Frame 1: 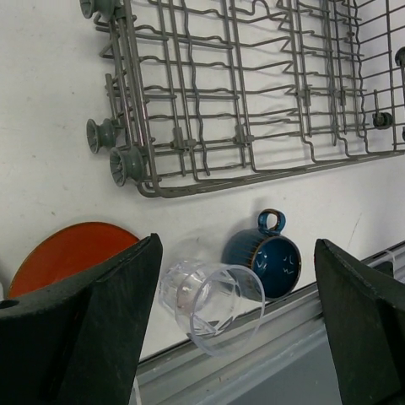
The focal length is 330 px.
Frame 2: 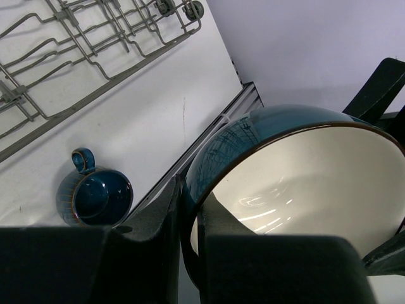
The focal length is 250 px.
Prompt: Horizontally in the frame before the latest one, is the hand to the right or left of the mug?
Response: left

